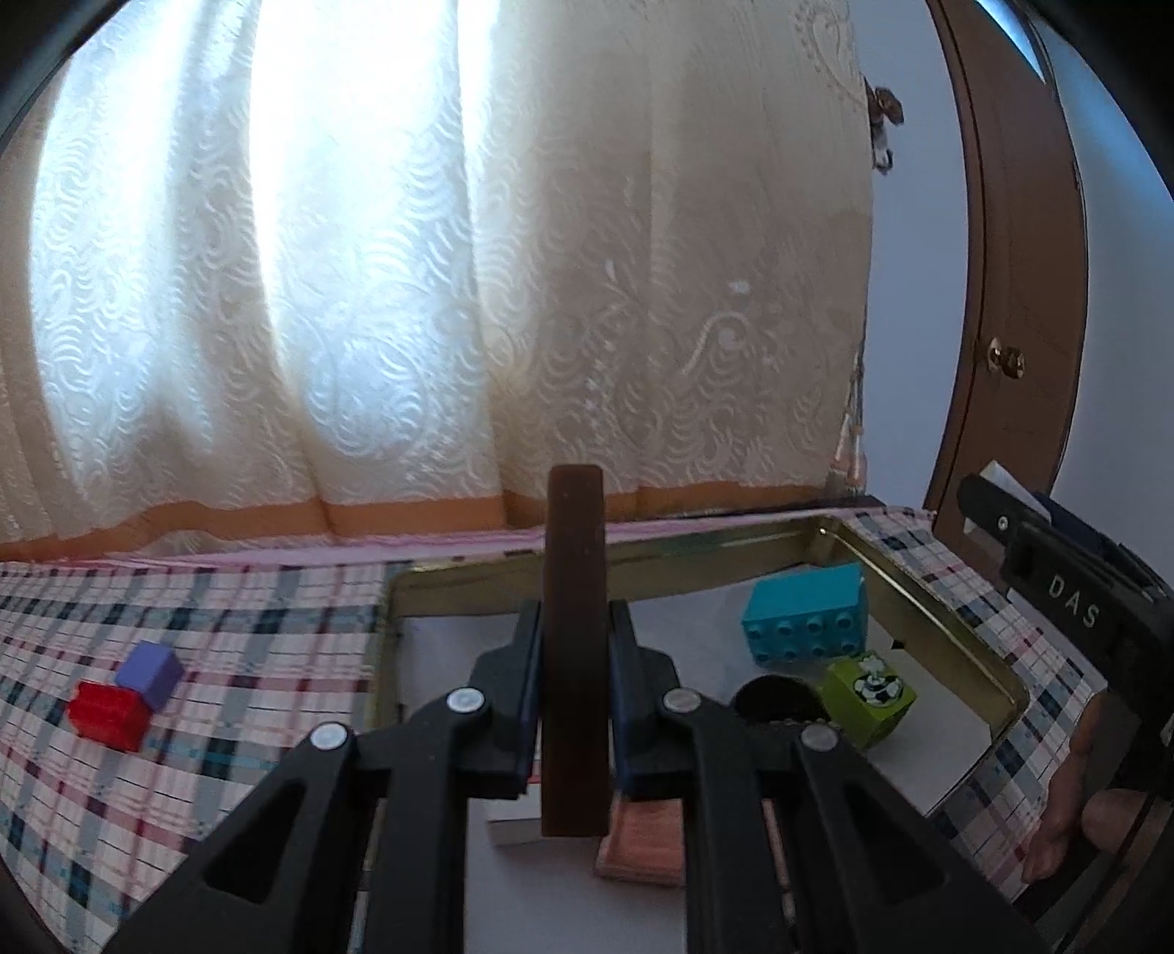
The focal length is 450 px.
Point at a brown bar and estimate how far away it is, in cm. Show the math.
Pixel: (575, 638)
Edge pixels: (540, 651), (608, 651)
Size in pixels = 608 − 540 = 68 px
True size ≈ 1.4 cm
Distance = focal length × true size / size in pixels = 450 × 1.4 / 68 = 9.3 cm
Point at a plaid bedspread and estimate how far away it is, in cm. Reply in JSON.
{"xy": [242, 624], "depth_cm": 22.6}
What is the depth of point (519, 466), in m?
0.327
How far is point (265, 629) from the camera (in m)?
0.226
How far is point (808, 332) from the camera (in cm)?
30.6
